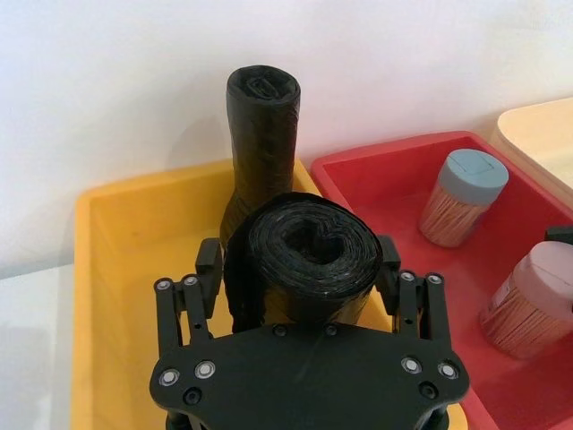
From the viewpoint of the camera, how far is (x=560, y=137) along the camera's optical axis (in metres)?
0.452

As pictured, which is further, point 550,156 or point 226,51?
point 550,156

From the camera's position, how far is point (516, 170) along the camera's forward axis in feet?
1.071

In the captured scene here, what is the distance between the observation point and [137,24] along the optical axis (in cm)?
21.7

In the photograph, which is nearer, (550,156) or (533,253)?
(533,253)

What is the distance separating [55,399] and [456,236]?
35.0 centimetres

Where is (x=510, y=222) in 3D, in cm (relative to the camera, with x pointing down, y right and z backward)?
(0.6, 21.5, -33.4)

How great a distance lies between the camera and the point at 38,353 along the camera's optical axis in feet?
0.838

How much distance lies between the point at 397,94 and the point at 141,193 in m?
0.244

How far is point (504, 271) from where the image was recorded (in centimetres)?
33.4

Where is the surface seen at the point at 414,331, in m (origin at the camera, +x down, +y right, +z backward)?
(0.043, 0.048, -0.131)

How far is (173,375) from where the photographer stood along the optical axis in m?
0.105

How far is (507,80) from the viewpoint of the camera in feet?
1.202

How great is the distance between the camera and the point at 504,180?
290 mm

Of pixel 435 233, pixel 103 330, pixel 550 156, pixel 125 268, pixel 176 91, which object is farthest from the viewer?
pixel 550 156

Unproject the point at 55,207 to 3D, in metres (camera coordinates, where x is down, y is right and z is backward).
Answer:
(-0.007, -0.192, -0.292)

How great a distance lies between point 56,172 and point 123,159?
4.9 centimetres

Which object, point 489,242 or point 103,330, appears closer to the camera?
point 103,330

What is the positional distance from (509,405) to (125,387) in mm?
267

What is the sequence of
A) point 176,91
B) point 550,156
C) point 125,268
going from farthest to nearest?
point 550,156 > point 125,268 > point 176,91

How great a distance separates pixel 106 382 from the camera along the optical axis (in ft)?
0.667

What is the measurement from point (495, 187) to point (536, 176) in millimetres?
68

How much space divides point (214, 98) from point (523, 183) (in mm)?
280
